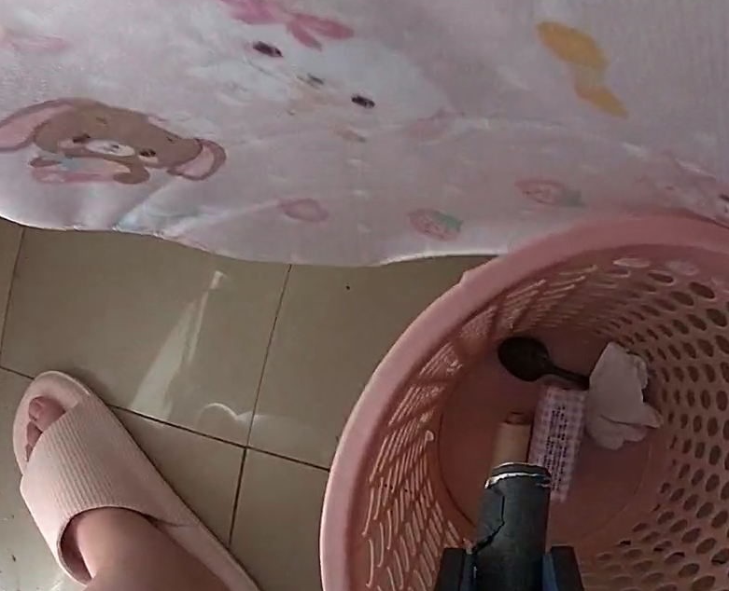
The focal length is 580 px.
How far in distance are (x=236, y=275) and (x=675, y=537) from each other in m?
0.36

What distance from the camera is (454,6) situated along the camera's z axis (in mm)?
81

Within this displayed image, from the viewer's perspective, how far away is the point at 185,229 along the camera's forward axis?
275mm

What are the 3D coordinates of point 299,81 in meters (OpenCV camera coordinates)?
(-0.018, -0.053, 0.135)

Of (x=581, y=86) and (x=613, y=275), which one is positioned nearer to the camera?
(x=581, y=86)

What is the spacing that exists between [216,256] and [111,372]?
0.406 ft

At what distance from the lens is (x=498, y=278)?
17.9cm

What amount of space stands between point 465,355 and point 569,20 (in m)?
0.31

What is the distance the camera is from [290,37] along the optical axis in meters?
0.11

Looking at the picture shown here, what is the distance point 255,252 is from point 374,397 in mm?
148

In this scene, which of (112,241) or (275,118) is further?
(112,241)

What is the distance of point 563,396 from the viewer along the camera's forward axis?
33.5 cm

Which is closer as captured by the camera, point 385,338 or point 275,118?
point 275,118

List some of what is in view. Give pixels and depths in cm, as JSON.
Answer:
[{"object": "pink slipper", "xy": [116, 485], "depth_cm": 36.7}, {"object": "pink sheet", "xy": [601, 29], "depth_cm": 6.9}, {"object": "crumpled tissue", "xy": [621, 396], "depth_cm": 35.9}, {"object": "small pink packet", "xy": [558, 439], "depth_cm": 33.3}, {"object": "dark spoon", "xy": [525, 358], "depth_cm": 37.6}, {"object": "dark rolled wrapper", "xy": [512, 569], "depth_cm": 10.8}]

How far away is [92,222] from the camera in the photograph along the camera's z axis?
0.787ft

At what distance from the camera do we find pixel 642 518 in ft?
1.15

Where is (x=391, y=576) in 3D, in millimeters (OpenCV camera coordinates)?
(8, 122, 231)

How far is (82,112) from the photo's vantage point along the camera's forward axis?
0.16 m
